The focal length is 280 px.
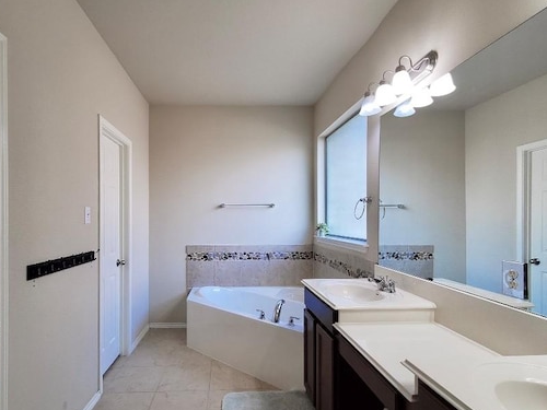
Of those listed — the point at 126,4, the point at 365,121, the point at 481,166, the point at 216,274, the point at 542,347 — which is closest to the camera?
the point at 542,347

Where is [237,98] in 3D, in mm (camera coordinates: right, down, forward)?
(-426, -1197, 3250)

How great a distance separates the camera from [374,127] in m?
2.13

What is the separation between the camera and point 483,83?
135cm

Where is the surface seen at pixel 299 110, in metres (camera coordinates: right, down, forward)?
(0.29, -1.13, 3.55)

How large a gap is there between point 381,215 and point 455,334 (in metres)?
0.84

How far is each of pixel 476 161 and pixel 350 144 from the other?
5.00 feet

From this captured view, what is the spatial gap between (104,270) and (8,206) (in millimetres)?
1268

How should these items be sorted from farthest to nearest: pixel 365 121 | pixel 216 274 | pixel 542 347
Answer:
pixel 216 274 > pixel 365 121 > pixel 542 347

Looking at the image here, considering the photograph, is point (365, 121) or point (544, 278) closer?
point (544, 278)

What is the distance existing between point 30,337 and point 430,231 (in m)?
2.11

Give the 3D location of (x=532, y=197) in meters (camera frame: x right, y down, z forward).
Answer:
(0.92, -0.02, 1.11)

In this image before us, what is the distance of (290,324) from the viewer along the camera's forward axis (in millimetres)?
2386

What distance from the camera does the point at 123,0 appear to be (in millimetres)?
1749

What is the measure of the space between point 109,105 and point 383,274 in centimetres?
246

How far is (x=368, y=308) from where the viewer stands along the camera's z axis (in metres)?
1.41

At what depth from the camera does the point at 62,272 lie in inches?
57.7

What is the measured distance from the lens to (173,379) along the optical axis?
2.14m

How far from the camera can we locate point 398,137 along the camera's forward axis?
1870 millimetres

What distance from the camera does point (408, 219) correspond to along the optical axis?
1765mm

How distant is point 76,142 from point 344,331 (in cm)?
189

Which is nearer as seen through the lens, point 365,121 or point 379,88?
point 379,88

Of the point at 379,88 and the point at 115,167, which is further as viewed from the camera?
the point at 115,167
